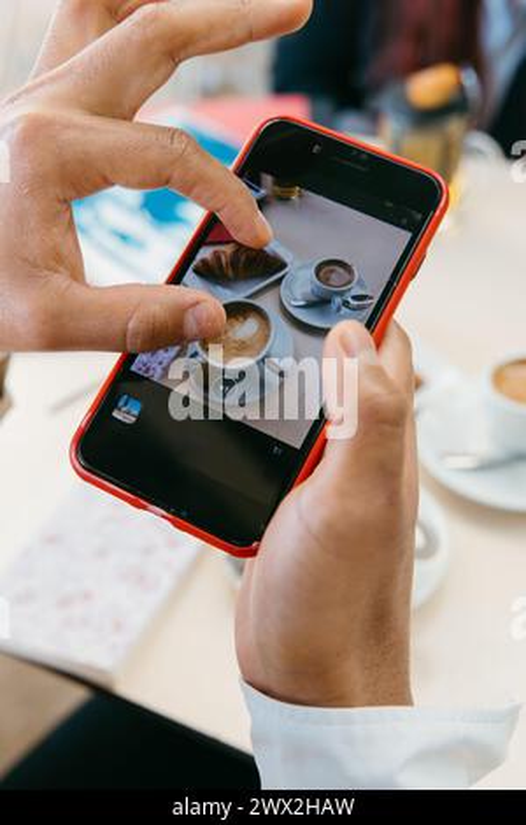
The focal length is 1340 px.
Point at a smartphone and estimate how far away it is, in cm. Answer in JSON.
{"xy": [269, 332], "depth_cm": 41.0}
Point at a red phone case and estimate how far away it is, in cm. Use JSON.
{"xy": [319, 443], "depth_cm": 40.1}
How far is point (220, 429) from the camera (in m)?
0.411
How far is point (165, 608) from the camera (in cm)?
45.6
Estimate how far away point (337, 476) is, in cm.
36.9
